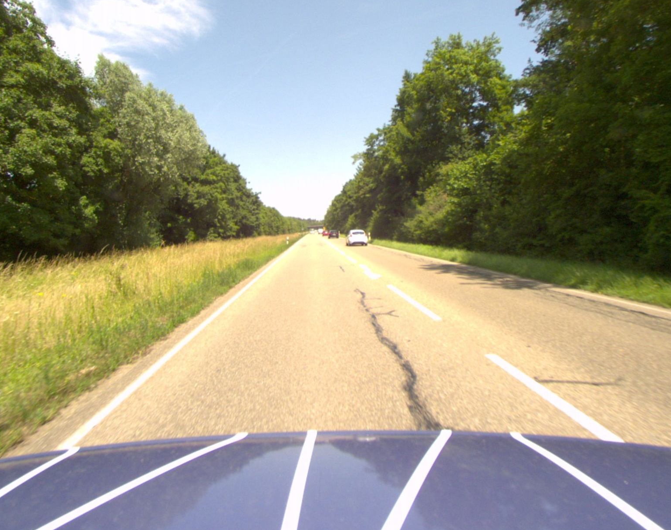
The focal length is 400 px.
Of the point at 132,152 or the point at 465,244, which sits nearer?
the point at 465,244

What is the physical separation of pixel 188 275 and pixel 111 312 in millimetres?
5952

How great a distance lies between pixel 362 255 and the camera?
76.4 feet

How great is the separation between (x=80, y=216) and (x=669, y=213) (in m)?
29.1

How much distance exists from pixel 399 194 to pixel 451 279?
3758 centimetres

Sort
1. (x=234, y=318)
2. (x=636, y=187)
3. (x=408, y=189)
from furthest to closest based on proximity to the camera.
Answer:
(x=408, y=189), (x=636, y=187), (x=234, y=318)

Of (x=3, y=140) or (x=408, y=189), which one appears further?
(x=408, y=189)

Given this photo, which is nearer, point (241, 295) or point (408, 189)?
point (241, 295)

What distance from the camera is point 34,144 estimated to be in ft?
52.9

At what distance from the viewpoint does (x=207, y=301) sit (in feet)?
29.6

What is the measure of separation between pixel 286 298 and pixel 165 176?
2563 cm

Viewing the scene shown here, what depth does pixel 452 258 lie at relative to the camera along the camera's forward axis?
17.8 m

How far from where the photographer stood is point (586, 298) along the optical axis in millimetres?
9093

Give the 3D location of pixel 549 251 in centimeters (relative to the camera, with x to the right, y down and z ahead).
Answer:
(909, -61, 1750)

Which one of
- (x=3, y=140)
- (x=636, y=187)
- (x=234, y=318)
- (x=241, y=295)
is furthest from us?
(x=3, y=140)

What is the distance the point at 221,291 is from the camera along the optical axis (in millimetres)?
10285

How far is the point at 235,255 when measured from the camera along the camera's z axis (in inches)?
799

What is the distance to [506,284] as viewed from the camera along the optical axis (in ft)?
37.0

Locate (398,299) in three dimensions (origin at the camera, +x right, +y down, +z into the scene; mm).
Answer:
(1391, 768, 9161)

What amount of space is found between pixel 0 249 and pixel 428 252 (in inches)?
1063

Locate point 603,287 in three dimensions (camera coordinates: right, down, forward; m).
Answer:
(6.09, 0.49, 9.51)

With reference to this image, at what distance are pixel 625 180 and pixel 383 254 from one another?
12.8m

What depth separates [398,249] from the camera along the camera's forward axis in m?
28.0
